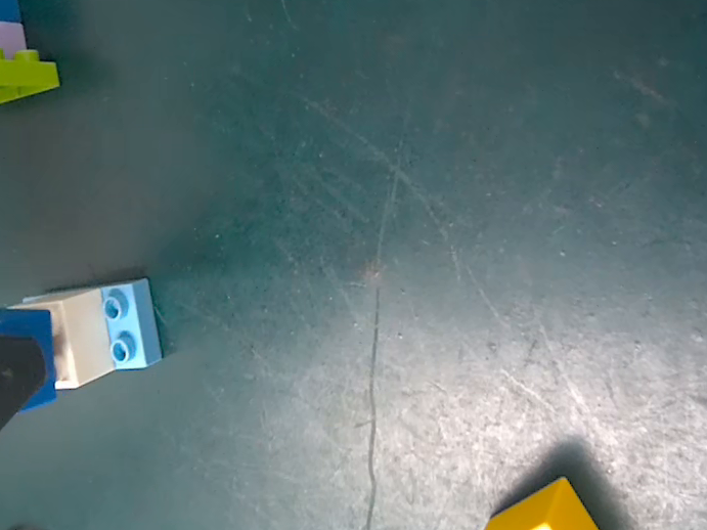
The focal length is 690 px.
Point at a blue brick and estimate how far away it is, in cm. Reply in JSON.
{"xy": [128, 298], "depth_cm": 27.3}
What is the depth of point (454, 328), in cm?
22.8
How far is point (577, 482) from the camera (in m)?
0.216
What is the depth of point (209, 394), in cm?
27.3
